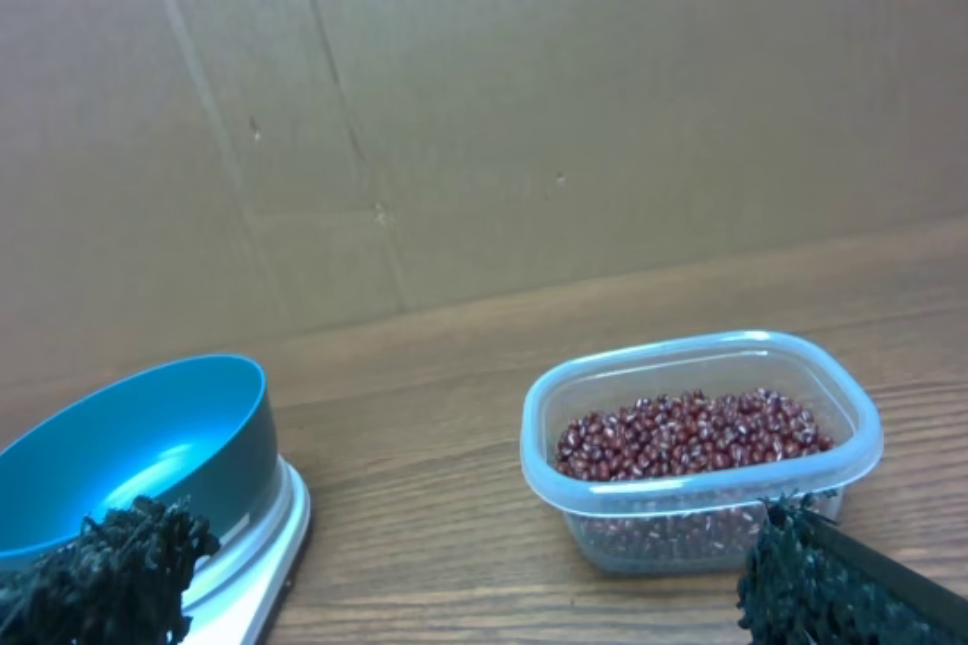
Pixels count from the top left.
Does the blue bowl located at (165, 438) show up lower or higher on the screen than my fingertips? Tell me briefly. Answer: In the picture, the blue bowl located at (165, 438) appears higher than the fingertips.
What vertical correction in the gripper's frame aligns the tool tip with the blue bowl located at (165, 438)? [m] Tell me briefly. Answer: Move 0.169 m down.
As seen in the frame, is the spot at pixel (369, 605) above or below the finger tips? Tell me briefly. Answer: The spot at pixel (369, 605) appears below the finger tips in the frame.
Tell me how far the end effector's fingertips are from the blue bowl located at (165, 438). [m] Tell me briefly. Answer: Close to 0.377 m.
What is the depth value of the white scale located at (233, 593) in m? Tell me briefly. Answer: Around 0.307 m.
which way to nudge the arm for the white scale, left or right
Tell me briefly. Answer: Left, judging by the image.
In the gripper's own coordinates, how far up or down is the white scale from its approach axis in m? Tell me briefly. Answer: 0.189 m down in the tool frame.
